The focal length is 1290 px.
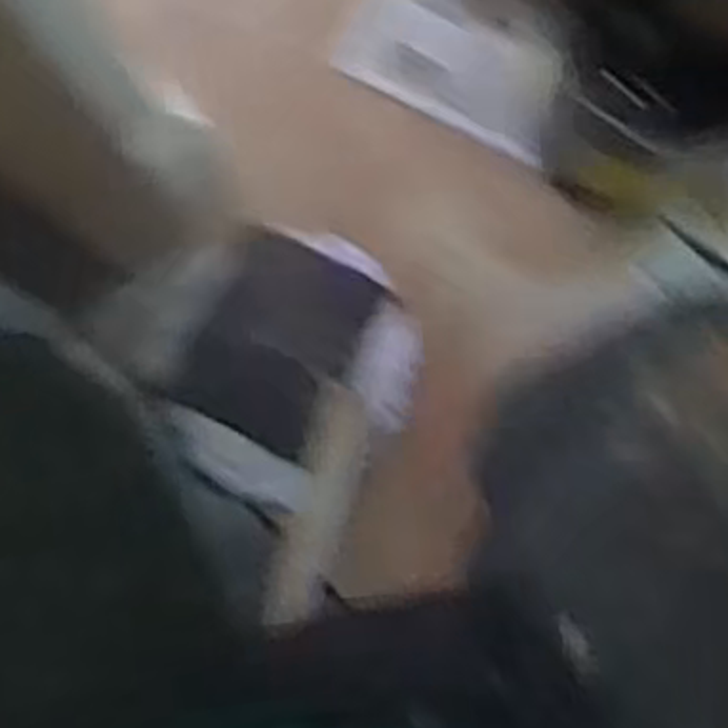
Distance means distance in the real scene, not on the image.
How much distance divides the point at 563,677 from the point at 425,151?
42.7cm

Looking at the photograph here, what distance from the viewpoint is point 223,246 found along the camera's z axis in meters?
0.900

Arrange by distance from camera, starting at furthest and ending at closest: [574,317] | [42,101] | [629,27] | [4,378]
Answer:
1. [574,317]
2. [629,27]
3. [4,378]
4. [42,101]

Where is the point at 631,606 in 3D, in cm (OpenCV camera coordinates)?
(13.4, 12.2, 67.4)

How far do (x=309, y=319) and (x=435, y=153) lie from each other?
157 millimetres

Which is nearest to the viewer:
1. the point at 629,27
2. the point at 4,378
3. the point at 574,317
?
the point at 4,378

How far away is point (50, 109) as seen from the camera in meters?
0.537

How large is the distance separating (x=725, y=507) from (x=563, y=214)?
0.905 feet

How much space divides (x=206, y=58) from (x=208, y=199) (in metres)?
0.132

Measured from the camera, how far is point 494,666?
63.7cm

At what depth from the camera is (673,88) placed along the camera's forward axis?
0.859 meters

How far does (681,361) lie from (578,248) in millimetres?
159

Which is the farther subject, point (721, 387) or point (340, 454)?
point (340, 454)

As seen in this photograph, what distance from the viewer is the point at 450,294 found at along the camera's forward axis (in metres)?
0.945

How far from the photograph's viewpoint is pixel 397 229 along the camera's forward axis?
3.118 ft

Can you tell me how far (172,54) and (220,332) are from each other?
0.742 feet

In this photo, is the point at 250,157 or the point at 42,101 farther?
the point at 250,157

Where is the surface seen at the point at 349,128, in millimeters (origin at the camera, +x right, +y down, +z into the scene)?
(-10, -174, 950)

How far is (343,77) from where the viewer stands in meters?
0.949

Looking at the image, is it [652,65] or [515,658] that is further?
[652,65]

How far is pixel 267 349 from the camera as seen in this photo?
35.47 inches

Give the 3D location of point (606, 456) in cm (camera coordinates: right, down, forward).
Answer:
(13.0, 4.9, 71.4)

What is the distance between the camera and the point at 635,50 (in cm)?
84.6
